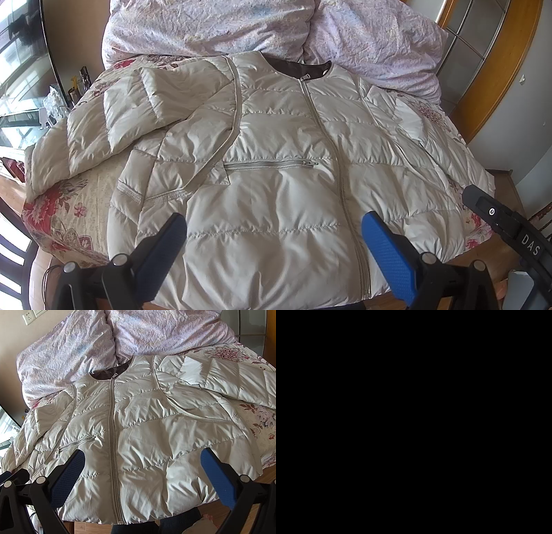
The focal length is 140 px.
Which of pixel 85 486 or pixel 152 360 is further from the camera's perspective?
pixel 152 360

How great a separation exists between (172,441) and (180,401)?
10.2 cm

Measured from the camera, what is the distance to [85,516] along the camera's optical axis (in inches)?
7.69

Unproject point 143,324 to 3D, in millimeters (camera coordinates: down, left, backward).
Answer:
(-396, -17, -468)

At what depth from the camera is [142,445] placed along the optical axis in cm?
26.9

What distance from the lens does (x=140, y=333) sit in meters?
0.495

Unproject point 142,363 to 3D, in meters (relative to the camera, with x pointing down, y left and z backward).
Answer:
(-0.217, -0.015, -0.484)

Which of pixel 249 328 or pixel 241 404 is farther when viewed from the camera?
pixel 249 328

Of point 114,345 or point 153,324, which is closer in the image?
point 153,324

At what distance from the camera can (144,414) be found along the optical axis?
314 millimetres

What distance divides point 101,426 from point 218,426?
0.255 meters

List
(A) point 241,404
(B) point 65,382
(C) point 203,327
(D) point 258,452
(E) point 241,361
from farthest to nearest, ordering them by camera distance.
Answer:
(B) point 65,382 → (C) point 203,327 → (E) point 241,361 → (A) point 241,404 → (D) point 258,452

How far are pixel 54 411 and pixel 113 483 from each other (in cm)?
39.6

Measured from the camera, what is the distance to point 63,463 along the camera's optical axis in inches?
11.24

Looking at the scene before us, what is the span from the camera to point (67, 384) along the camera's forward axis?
0.597m

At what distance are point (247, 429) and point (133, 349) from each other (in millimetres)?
516

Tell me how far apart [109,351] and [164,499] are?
1.875 ft

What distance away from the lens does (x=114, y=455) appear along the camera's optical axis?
0.282m

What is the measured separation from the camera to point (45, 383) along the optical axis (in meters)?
0.581

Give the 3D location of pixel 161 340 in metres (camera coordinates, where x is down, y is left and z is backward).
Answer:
(-0.340, -0.095, -0.506)

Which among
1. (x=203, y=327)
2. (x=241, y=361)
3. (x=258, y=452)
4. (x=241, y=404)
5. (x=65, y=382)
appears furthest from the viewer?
(x=65, y=382)

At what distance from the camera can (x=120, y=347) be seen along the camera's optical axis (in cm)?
54.5

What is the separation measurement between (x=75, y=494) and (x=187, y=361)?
0.475 metres
